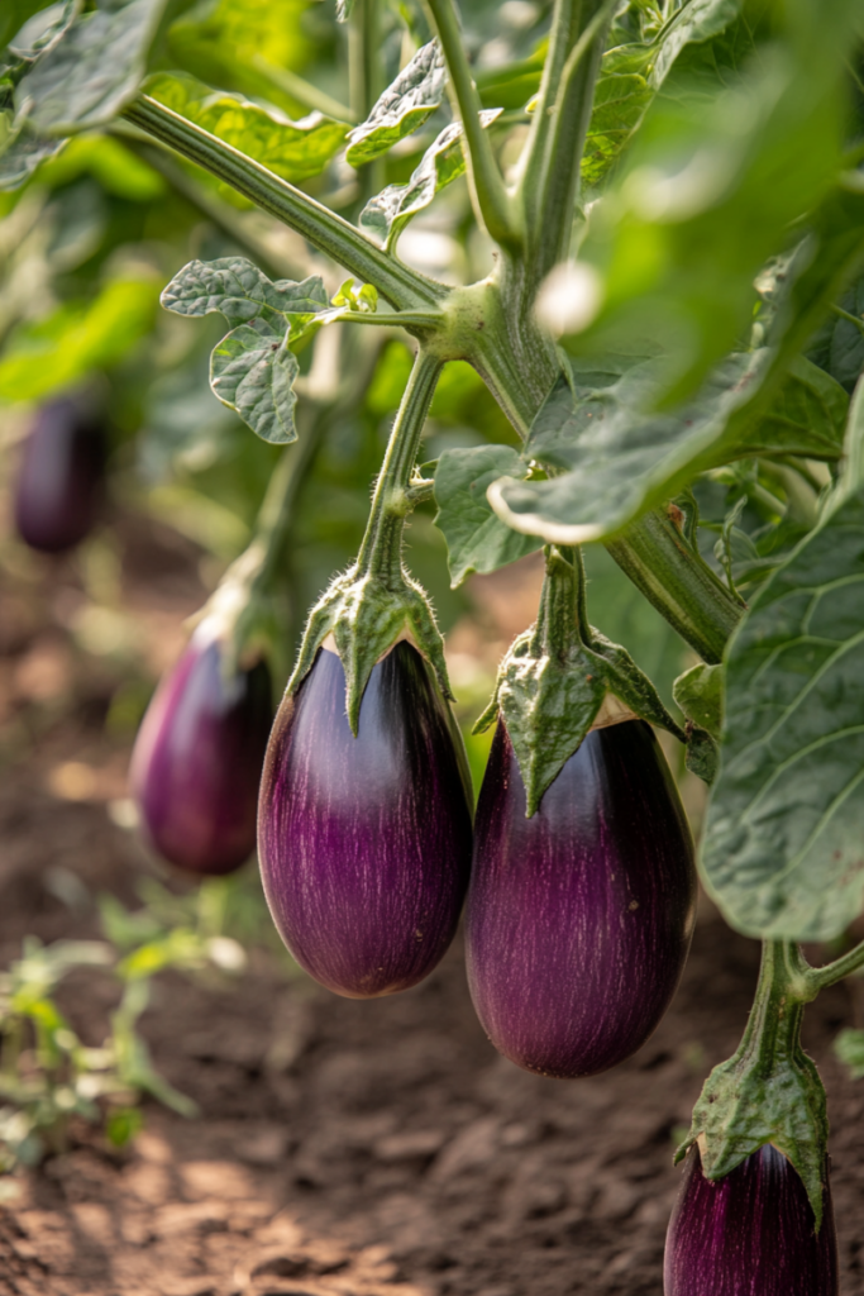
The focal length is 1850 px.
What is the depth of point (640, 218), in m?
0.378
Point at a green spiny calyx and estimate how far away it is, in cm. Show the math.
Pixel: (381, 570)
Edges: (353, 733), (425, 355)
Size in the image = √((425 − 353)² + (733 − 355)²) = 385 px
Actual size ≈ 12.4 cm
Distance = focal length × actual size / size in the image = 1850 × 12.4 / 385 = 59.6 cm
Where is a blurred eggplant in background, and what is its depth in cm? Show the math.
Pixel: (203, 760)
Edges: (192, 871), (208, 623)
Size in the image = √((208 − 192)² + (871 − 623)²) = 249 px
Actual size ≈ 12.1 cm
Distance = focal length × actual size / size in the image = 1850 × 12.1 / 249 = 89.9 cm
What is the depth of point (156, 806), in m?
0.907
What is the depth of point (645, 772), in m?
0.584
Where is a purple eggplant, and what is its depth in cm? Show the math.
Pixel: (364, 827)
Edges: (364, 997), (397, 643)
Size in the image = √((397 − 364)² + (997 − 643)²) = 356 px
Actual size ≈ 11.5 cm
Distance = focal length × actual size / size in the image = 1850 × 11.5 / 356 = 59.8 cm
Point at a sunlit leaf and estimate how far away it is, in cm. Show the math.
Pixel: (659, 442)
Edges: (493, 491), (841, 387)
Size in the image = √((841 − 493)² + (491 − 387)²) = 363 px
Actual size ≈ 9.4 cm
Distance = focal length × actual size / size in the image = 1850 × 9.4 / 363 = 47.9 cm
